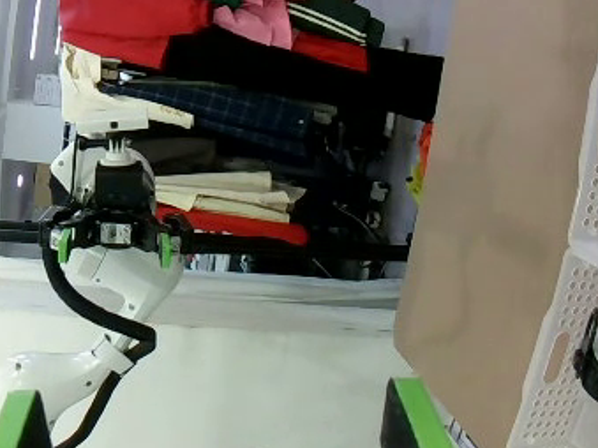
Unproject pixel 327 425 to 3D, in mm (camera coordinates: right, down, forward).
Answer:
(104, 664, 2043)

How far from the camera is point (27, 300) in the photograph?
1.787 m

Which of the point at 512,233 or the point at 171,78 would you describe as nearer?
the point at 512,233

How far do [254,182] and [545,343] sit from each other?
1.441 m

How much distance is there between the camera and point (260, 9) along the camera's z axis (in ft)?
5.493

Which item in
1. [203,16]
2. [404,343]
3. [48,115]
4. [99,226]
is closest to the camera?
[99,226]

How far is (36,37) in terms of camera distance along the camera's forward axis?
473.9cm

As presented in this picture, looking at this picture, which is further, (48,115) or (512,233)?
(48,115)

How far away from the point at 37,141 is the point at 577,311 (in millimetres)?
4852

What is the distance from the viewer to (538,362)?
0.550 metres

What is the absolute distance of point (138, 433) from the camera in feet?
6.183

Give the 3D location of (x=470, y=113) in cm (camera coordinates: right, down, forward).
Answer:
(23.4, -14.7, 83.9)

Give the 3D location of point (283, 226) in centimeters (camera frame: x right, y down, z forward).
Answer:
(-4.9, 0.8, 200.3)

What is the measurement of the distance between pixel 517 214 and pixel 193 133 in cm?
126.1

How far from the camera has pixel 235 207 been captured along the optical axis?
6.344 feet

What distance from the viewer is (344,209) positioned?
9.459 ft

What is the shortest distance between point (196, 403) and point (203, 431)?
104 millimetres

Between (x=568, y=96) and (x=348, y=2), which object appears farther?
(x=348, y=2)

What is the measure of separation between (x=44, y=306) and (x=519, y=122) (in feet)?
4.918

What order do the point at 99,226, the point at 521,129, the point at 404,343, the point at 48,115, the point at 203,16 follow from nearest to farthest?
the point at 99,226
the point at 521,129
the point at 404,343
the point at 203,16
the point at 48,115

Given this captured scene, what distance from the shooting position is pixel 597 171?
1.688 ft

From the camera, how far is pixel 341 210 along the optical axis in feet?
9.318

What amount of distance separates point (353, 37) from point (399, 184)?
1240 mm
